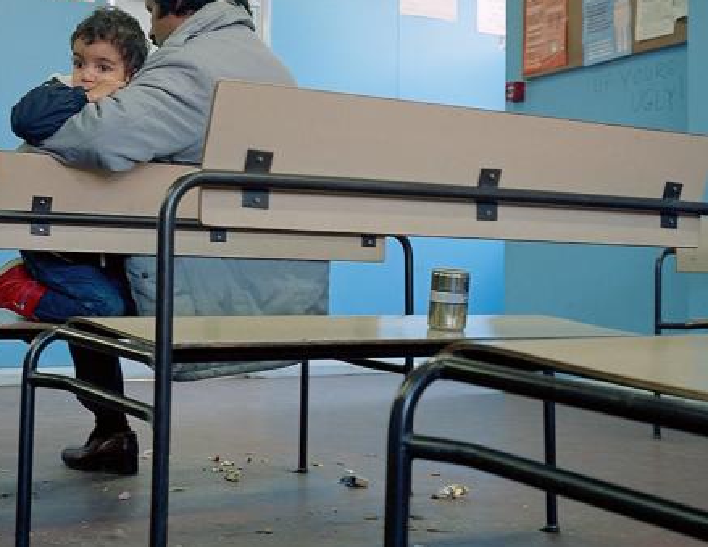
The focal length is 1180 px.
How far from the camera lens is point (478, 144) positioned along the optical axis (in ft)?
5.43

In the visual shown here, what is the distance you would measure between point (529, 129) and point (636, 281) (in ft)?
10.9

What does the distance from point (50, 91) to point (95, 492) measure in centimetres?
92

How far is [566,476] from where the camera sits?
88 cm

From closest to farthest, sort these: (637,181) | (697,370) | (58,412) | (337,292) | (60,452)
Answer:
1. (697,370)
2. (637,181)
3. (60,452)
4. (58,412)
5. (337,292)

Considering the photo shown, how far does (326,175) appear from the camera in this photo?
1.61 m

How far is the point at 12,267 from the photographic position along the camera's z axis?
2.70m

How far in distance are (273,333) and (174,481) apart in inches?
51.0

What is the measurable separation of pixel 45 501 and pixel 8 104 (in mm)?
3217

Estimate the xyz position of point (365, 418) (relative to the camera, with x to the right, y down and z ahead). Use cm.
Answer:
(4, 50, 416)

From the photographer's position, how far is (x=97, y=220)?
2260 mm

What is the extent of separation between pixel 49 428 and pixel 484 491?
64.6 inches

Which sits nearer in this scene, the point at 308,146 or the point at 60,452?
the point at 308,146

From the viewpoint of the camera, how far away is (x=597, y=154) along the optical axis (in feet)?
5.71

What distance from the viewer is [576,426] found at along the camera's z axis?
4.06m

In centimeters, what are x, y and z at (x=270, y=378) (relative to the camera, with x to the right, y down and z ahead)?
(-41, 51, 575)

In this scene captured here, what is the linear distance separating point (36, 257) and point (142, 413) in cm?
106

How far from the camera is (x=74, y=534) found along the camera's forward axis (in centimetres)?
223

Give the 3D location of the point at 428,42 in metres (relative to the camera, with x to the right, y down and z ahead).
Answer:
(0.42, -1.30, 6.61)

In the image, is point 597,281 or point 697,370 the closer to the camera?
point 697,370

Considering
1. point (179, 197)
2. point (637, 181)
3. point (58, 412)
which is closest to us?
point (179, 197)

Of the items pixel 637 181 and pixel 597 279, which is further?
pixel 597 279

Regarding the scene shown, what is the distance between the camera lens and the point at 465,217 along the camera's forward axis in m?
1.71
